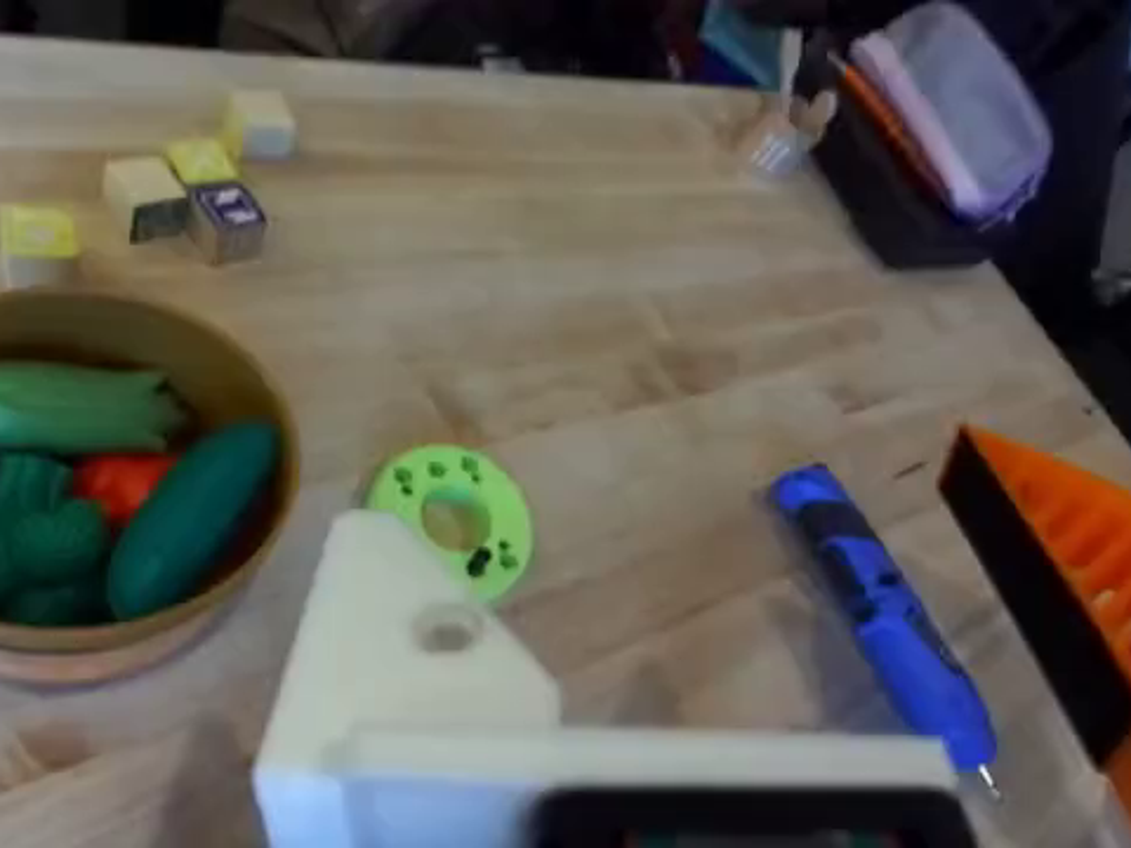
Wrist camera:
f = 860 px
Question: Quick one: is the blue screwdriver under 0.74 inches wide?
Answer: No.

Question: Measure longest side of the blue screwdriver. Use inches.
Answer: Around 9.2 inches.

Question: What's the length of the vector from the blue screwdriver @ (882, 637) to the bucket @ (48, 648) in inches?
Answer: Around 17.2 inches.

Question: What depth would a depth sensor at the camera report for the blue screwdriver in inches?
Answer: Around 20.3 inches.

